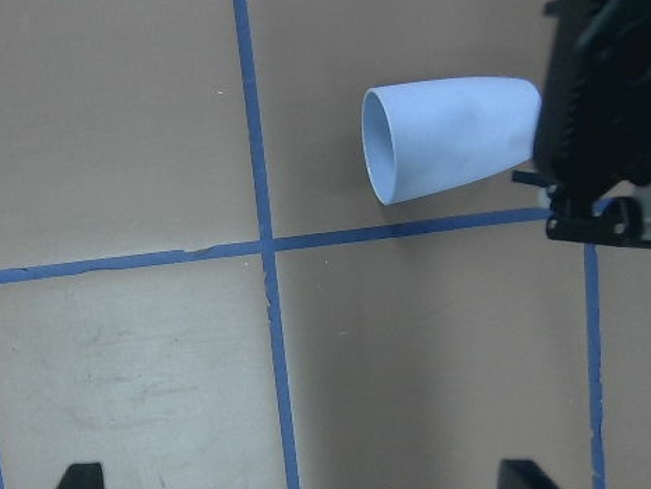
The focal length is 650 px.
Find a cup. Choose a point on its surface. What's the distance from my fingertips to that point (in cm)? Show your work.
Where the fingertips would meet: pixel (300, 473), depth ≈ 15.9 cm
Cup: pixel (435, 134), depth ≈ 41.0 cm
Forward = object depth − fingertip depth = 41.0 − 15.9 = 25.1 cm
Right of the fingertips ≈ 10.3 cm
Down from the fingertips ≈ -15.2 cm
Straight-line distance = √(forward² + right² + down²) = √(25.1² + 10.3² + (-15.2)²) = 31.1 cm
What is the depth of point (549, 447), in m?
0.510
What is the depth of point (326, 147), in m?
0.480
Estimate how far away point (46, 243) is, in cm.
49.8
